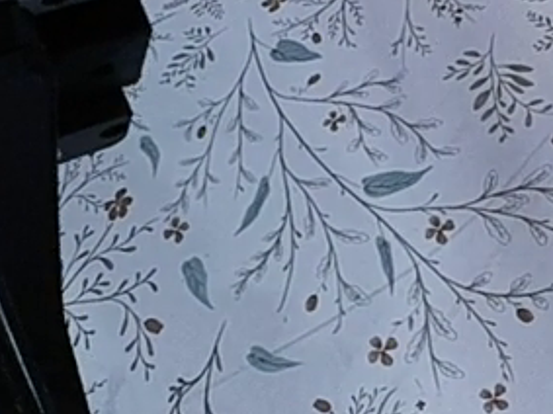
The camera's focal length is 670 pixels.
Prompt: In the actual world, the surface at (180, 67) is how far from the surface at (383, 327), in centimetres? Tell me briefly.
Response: The surface at (180, 67) and the surface at (383, 327) are 21.7 centimeters apart.

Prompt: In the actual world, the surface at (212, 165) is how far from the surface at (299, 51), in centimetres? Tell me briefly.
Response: The surface at (212, 165) and the surface at (299, 51) are 8.6 centimeters apart.

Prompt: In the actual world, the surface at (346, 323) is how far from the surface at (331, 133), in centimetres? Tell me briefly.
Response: The surface at (346, 323) and the surface at (331, 133) are 10.5 centimeters apart.

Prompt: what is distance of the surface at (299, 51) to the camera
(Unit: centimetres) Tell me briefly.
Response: Looking through the camera, the surface at (299, 51) is about 38.6 centimeters away.

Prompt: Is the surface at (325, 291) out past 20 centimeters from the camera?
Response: Yes

